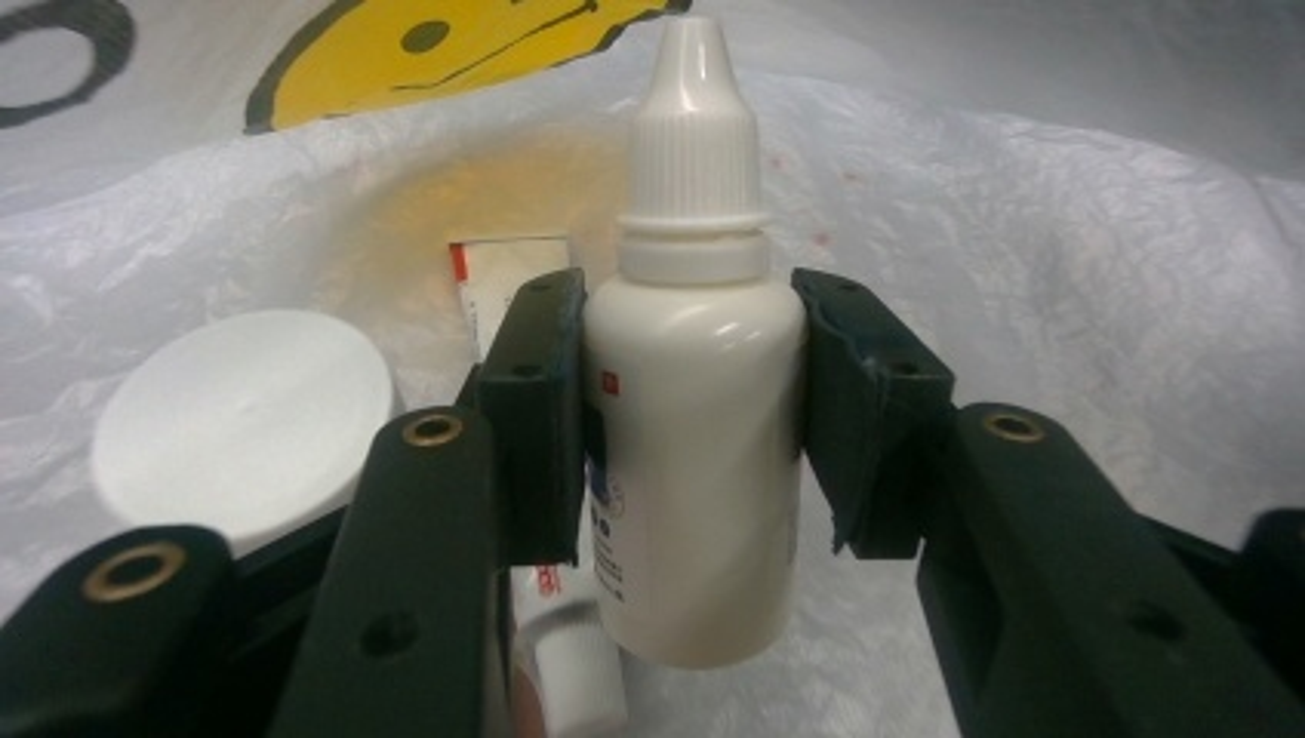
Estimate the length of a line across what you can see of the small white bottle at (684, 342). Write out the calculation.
Real size ~ 3.1 cm
Endpoints: (586, 342), (801, 342)
Size in the image = 801 - 586 = 215 px
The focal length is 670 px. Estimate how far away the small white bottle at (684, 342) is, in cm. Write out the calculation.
Distance = focal length * real size / size in the image = 670 * 3.1 / 215 = 9.7 cm
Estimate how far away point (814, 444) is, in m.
0.098
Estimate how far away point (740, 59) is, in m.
0.265
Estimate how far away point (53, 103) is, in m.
0.200
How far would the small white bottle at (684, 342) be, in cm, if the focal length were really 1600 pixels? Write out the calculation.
Distance = focal length * real size / size in the image = 1600 * 3.1 / 215 = 23.1 cm
